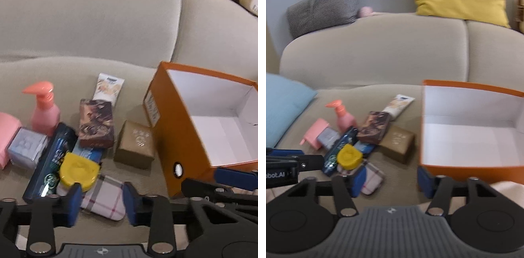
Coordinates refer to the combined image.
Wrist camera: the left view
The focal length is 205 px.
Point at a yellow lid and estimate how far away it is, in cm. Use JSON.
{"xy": [77, 172], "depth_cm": 26.2}
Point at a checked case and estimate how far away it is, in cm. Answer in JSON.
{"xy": [104, 201], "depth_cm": 26.1}
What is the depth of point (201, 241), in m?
0.06
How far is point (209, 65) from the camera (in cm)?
58.8
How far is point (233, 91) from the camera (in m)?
0.40
